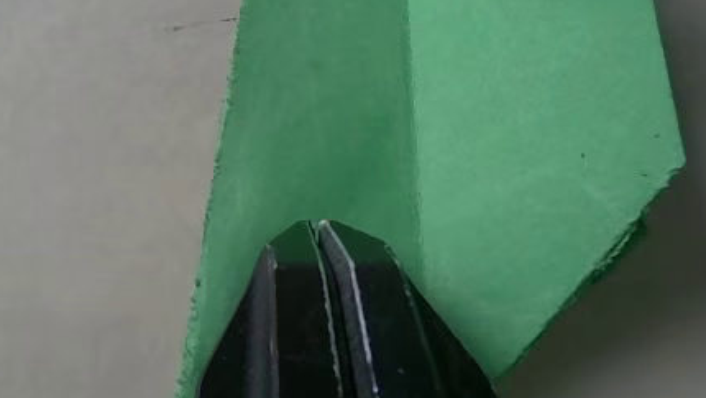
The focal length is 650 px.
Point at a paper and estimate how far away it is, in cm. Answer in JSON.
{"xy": [450, 91], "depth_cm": 11.4}
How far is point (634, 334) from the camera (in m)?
0.099
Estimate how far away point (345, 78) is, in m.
0.119
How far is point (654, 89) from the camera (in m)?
0.095
